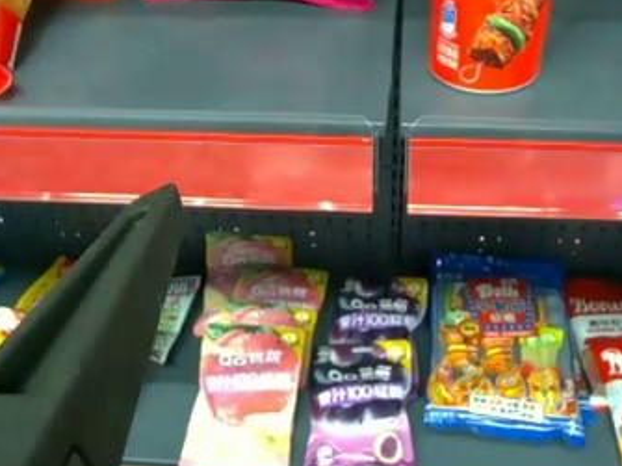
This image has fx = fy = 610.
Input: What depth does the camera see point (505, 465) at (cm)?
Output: 57.3
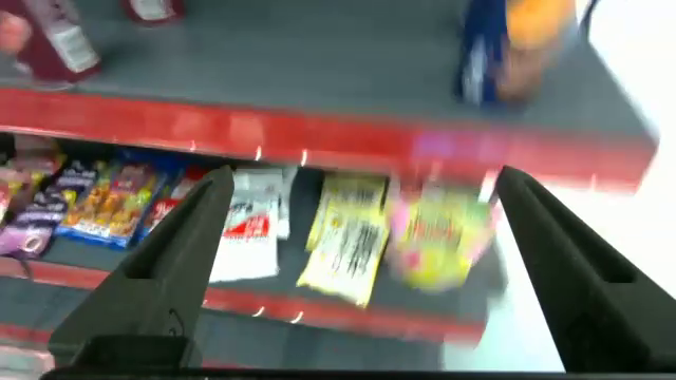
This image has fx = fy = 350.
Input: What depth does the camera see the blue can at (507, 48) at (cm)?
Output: 24.0
